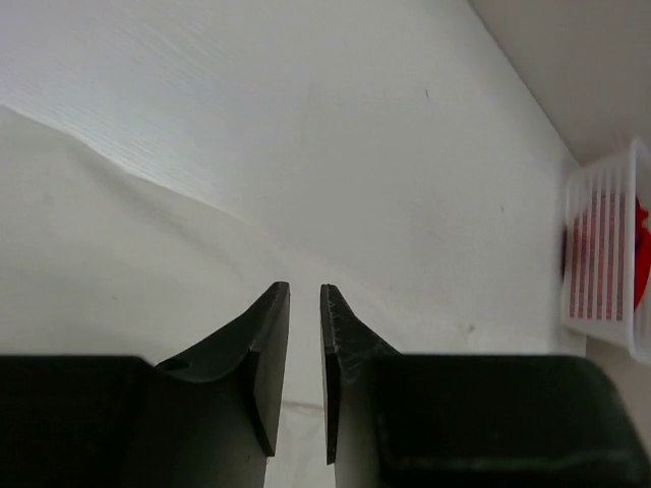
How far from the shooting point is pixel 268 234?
0.975 ft

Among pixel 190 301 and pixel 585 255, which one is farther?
pixel 585 255

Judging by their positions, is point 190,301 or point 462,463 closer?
point 462,463

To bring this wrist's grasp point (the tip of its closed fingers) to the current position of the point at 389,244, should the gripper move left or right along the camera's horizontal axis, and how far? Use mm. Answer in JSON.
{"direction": "right", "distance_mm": 74}

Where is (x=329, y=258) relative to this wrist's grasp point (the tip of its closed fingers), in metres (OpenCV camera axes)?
(0.015, -0.008, 0.185)

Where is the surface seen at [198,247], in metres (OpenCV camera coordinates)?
(-0.078, 0.000, 0.263)

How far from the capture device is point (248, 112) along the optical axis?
0.951 feet

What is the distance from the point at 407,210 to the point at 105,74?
28.2 cm

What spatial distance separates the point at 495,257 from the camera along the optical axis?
51.5cm

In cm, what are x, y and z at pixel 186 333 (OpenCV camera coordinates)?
(-8.4, 5.5, 25.6)

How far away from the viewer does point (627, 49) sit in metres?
0.530

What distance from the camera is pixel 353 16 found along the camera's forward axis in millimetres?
361

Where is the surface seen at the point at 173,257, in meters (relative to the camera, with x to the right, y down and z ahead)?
(-0.091, 0.006, 0.252)

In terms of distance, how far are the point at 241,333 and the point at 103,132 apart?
0.192 meters

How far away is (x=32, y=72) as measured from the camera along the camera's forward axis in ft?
0.683

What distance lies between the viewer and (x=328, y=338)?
0.306 ft

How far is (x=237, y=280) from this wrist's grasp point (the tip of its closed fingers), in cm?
14.1

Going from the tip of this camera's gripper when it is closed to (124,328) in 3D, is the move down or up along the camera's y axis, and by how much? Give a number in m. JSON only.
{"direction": "down", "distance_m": 0.031}

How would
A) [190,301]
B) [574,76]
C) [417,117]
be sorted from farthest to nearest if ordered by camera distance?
[574,76], [417,117], [190,301]

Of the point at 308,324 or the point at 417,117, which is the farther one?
the point at 417,117

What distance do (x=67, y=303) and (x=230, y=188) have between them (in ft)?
0.400

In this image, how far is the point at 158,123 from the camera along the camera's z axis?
24.9cm

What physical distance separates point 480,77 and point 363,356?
0.528 metres

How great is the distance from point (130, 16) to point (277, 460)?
0.315 metres

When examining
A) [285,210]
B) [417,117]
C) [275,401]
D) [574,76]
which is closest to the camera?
[275,401]

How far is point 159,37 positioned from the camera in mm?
250

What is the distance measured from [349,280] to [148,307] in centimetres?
16.9
